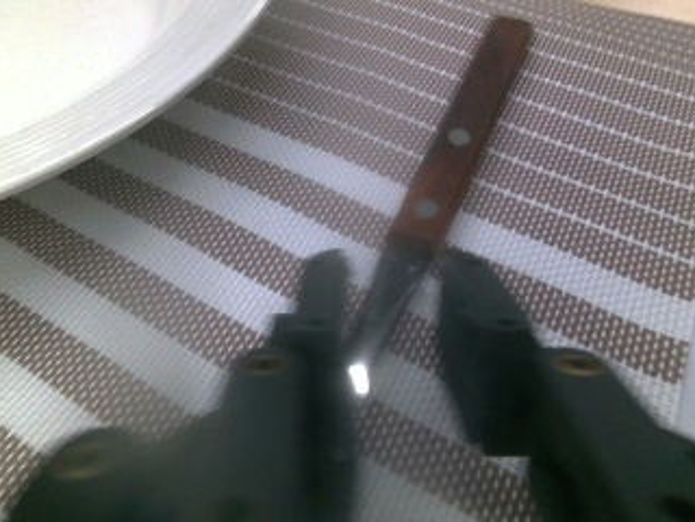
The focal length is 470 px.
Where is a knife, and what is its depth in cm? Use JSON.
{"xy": [437, 179], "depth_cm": 12.7}
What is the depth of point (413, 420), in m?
0.101
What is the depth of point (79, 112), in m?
0.113
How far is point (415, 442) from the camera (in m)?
0.098
